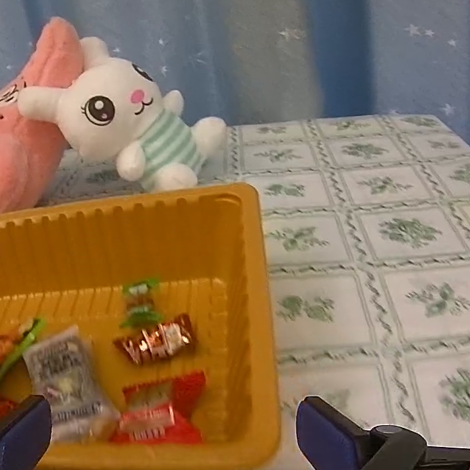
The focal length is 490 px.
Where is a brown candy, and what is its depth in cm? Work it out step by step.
Location: (155, 343)
Opposite edges: (125, 354), (193, 329)
Size in pixels = sqrt((193 - 125)**2 + (354 - 329)**2) = 72 px
Real size ~ 4.7 cm
Distance = focal length * real size / size in pixels = 490 * 4.7 / 72 = 32.0 cm
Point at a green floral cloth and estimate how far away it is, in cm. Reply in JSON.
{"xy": [430, 307], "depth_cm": 31.1}
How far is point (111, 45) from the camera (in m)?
0.70
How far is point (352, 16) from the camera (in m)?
0.58
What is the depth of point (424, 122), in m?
0.56
